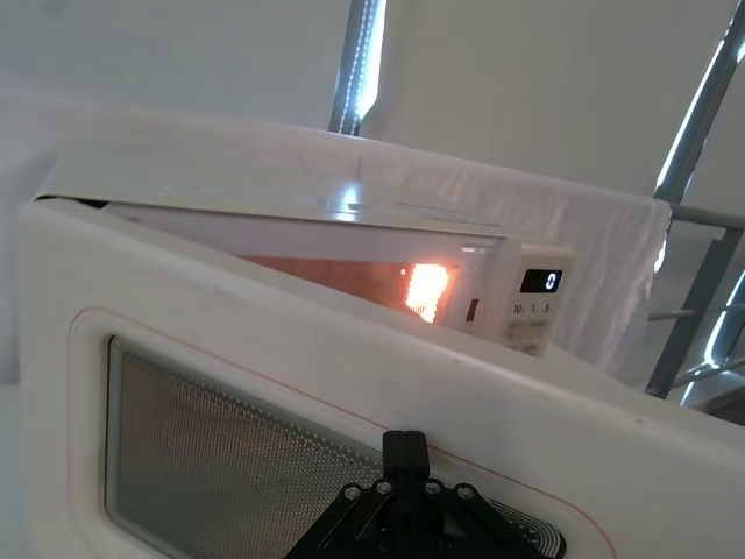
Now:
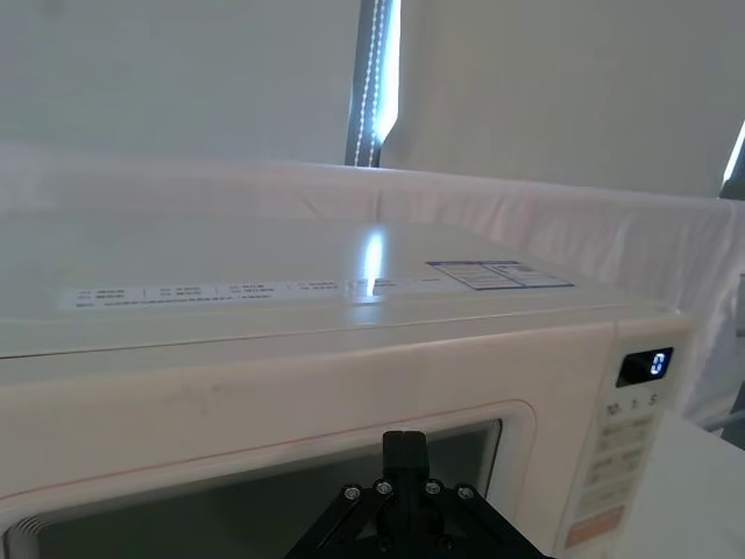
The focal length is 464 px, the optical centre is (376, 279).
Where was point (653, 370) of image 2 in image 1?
[547, 286]
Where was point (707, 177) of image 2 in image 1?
[641, 181]
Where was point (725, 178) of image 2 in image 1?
[658, 184]
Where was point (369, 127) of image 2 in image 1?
[353, 104]
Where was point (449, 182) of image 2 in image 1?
[417, 155]
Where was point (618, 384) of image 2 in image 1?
[522, 290]
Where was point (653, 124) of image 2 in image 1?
[596, 127]
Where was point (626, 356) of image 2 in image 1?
[528, 270]
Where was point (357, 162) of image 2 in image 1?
[341, 132]
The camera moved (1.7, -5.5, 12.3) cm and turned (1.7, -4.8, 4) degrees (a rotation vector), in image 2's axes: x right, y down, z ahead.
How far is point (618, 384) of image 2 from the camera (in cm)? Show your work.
Same point in image 1: (522, 290)
Lens distortion: small
Corrected for the turn = (522, 290) rotated by (-1.7, 4.8, -4) degrees = (567, 292)
Disparity in y = 292 - 384 = -92 px
Pixels from centre = 292 - 279 = 13 px
Depth = (focal length × move down - pixels from centre × move ahead) / disparity = (464 × (-5.5) - 13 × 12.3) / (-92) = (-2552 - 159.9) / (-92) = -2711.9 / (-92) = 29.5 cm
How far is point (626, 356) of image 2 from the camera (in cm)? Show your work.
Same point in image 1: (528, 270)
Lens distortion: small
Corrected for the turn = (528, 270) rotated by (-1.7, 4.8, -4) degrees = (572, 271)
Disparity in y = 271 - 356 = -85 px
Pixels from centre = 271 - 279 = -8 px
Depth = (focal length × move down - pixels from centre × move ahead) / disparity = (464 × (-5.5) - (-8) × 12.3) / (-85) = (-2552 - (-98.4)) / (-85) = -2453.6 / (-85) = 28.9 cm
